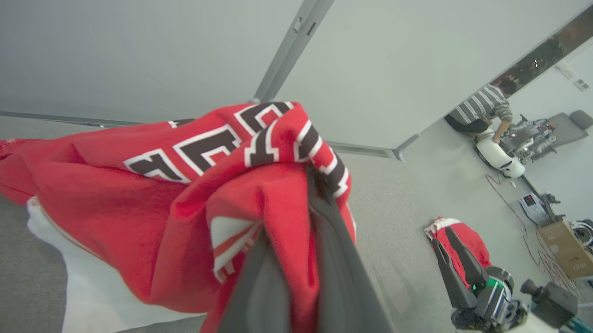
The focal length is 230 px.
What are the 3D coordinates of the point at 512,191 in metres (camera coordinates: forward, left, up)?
(2.573, -2.483, -0.344)

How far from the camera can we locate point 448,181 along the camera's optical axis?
1.951m

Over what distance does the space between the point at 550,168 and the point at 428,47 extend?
3333 millimetres

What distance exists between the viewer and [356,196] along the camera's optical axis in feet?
1.499

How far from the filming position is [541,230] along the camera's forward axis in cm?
222.7

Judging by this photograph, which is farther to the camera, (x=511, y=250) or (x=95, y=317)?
(x=511, y=250)

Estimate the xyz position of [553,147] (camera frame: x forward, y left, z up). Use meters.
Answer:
(2.599, -3.077, 0.172)

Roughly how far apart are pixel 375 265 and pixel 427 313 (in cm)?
13.9

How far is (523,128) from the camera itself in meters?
2.669

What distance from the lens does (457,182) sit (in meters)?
2.029

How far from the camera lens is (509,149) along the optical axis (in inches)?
106.60

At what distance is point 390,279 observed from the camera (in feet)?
1.287

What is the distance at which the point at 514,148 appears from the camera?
2676mm

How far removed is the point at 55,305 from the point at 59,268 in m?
0.030

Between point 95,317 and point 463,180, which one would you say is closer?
point 95,317

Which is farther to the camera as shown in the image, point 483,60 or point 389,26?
point 483,60

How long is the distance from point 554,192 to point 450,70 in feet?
10.276

